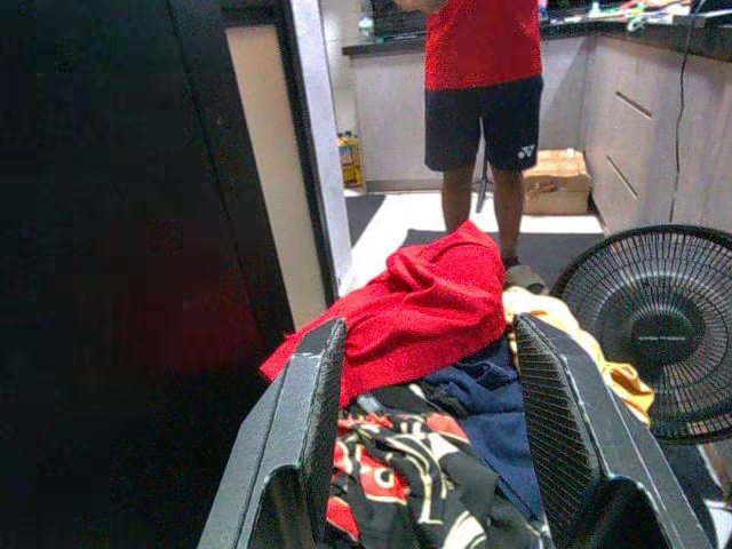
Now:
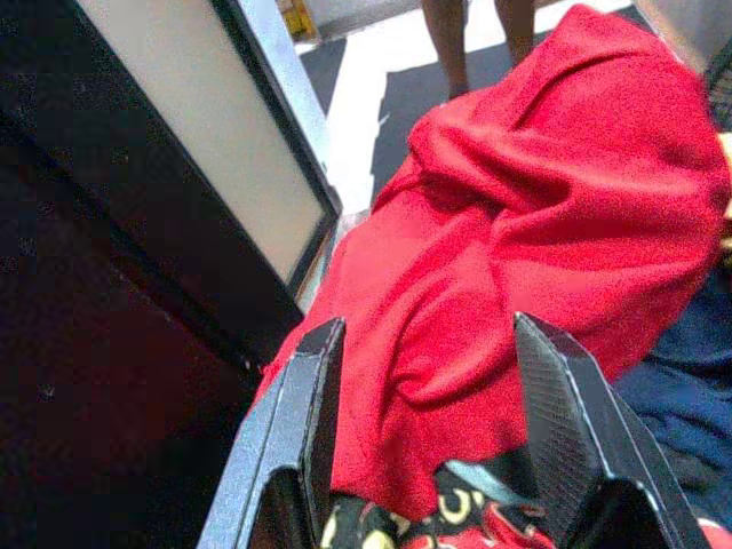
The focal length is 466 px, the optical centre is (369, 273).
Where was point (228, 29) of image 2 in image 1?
[304, 170]
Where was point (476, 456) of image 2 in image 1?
[370, 392]
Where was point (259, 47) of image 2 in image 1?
[320, 186]
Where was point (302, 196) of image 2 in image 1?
[315, 296]
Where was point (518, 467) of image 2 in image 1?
[387, 399]
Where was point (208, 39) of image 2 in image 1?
[289, 173]
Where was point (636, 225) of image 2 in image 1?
[456, 305]
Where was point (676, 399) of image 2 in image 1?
[458, 381]
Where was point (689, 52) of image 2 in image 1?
hidden
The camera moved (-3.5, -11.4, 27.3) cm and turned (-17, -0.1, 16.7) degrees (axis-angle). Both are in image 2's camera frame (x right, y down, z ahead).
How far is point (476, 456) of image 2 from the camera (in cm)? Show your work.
Match in image 1: (370, 392)
Lens distortion: small
Without the rotation = (370, 392) rotated by (17, 0.1, -16.7) degrees = (384, 248)
Parallax in y = 248 − 456 = -208 px
Pixels from centre = 248 − 273 = -25 px
Depth = (focal length × move down − pixels from centre × move ahead) / parallax = (466 × (-11.4) − (-25) × 27.3) / (-208) = (-5312.4 − (-682.5)) / (-208) = -4629.9 / (-208) = 22.3 cm
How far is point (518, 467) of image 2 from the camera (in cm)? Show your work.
Match in image 1: (387, 399)
Lens distortion: small
Without the rotation = (387, 399) rotated by (17, 0.1, -16.7) degrees = (402, 250)
Parallax in y = 250 − 467 = -217 px
Pixels from centre = 250 − 273 = -23 px
Depth = (focal length × move down − pixels from centre × move ahead) / parallax = (466 × (-11.4) − (-23) × 27.3) / (-217) = (-5312.4 − (-627.9)) / (-217) = -4684.5 / (-217) = 21.6 cm
